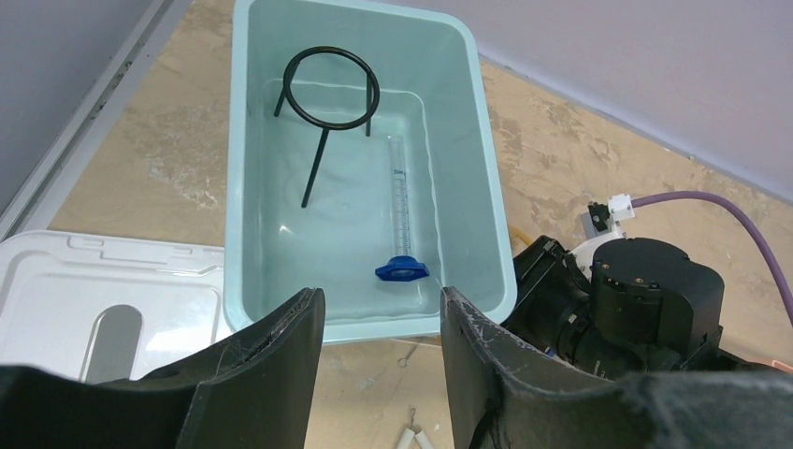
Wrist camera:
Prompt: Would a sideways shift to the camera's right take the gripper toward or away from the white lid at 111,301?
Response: Away from.

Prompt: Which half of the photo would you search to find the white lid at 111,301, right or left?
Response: Left.

